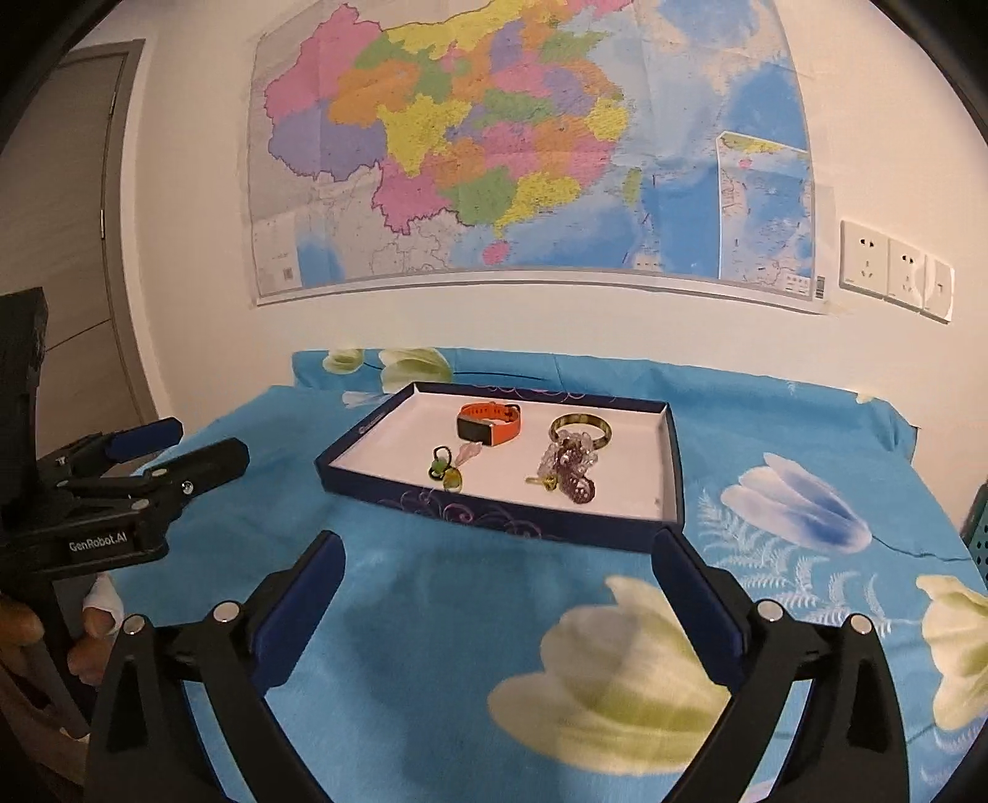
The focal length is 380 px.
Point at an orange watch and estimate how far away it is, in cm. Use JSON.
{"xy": [478, 422], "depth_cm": 36.6}
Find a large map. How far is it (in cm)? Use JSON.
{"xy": [578, 140], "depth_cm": 34.3}
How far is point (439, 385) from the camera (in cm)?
44.8
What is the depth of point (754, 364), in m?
0.39
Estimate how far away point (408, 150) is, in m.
0.41
